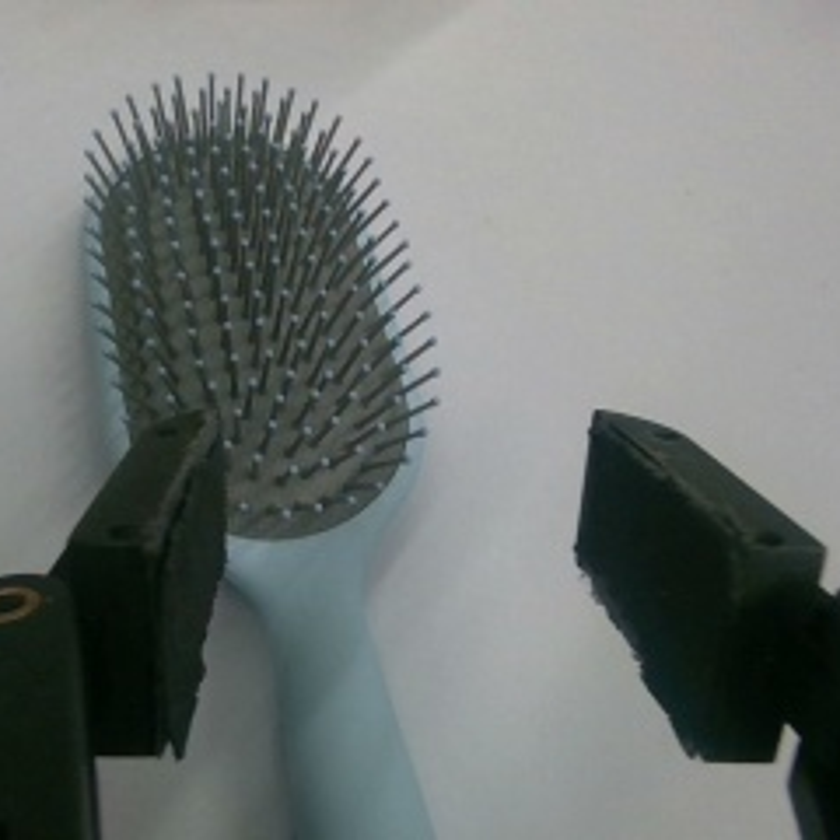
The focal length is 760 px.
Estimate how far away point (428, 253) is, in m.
0.218
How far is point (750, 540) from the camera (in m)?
0.071
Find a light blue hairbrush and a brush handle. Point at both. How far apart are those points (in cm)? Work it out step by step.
Light blue hairbrush: at (243, 264), depth ~ 17.9 cm
Brush handle: at (351, 778), depth ~ 15.9 cm
Offset across the image ~ 11.5 cm
Depth offset = 17.9 - 15.9 = 2.0 cm
Distance = sqrt(offset across the image**2 + depth offset**2) = sqrt(11.5**2 + 2.0**2) = 11.7 cm
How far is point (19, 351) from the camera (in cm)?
18.6
